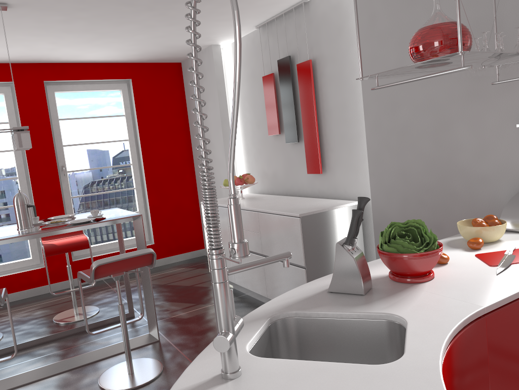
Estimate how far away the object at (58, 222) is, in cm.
341.7
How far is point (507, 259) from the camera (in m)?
1.695
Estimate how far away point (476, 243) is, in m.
1.886
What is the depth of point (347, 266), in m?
1.522
